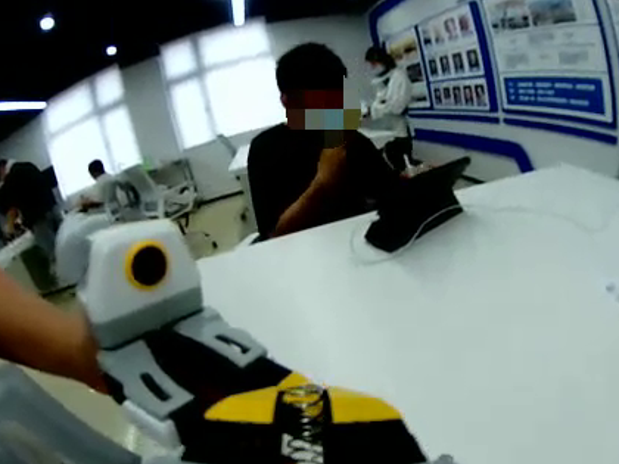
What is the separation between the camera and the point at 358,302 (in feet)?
1.310

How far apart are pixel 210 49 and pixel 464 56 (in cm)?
342.2

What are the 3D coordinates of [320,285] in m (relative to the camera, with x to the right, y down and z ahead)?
(0.017, 0.079, 0.459)

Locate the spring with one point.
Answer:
(302,433)

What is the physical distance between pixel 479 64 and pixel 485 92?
27.4 cm

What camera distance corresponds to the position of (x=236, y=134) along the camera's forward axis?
431.7cm

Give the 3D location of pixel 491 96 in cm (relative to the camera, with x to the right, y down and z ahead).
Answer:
(165.3, -124.8, 227.3)

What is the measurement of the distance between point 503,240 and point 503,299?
16.7 cm

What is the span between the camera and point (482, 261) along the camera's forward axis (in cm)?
41.4

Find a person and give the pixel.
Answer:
(320,168)

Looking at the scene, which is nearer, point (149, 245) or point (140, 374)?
point (140, 374)

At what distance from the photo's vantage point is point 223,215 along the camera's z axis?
3771 mm

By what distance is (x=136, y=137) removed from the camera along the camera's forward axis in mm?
4027

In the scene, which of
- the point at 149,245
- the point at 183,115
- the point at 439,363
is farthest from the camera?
the point at 183,115

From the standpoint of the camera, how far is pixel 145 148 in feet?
13.498

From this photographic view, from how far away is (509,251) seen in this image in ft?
1.378

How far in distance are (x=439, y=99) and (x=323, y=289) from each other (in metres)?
3.428

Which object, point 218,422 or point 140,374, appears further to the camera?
point 140,374

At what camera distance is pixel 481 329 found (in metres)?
0.296
